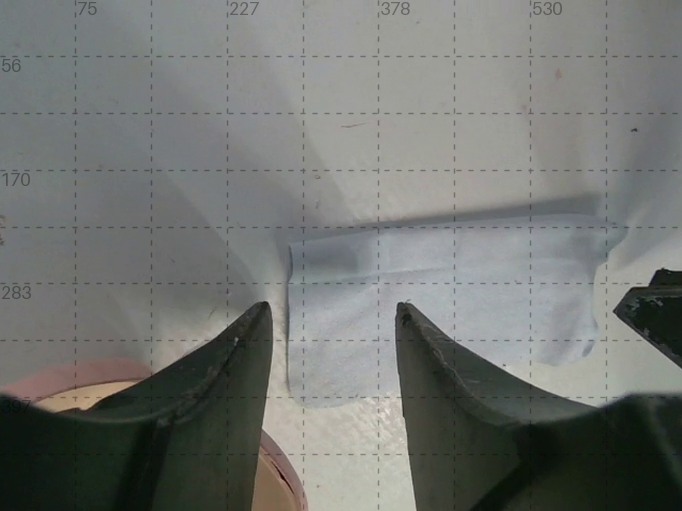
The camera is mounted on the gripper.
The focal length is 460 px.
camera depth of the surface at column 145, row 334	5.6 inches.
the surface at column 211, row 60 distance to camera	4.8 inches.
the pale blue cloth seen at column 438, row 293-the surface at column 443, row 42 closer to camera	The surface at column 443, row 42.
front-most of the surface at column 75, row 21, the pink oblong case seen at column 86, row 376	The surface at column 75, row 21.
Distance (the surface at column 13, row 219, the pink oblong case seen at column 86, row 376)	2.1 inches.
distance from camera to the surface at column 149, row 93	4.7 inches.
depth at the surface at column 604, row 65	6.4 inches.
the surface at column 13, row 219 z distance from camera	4.7 inches.
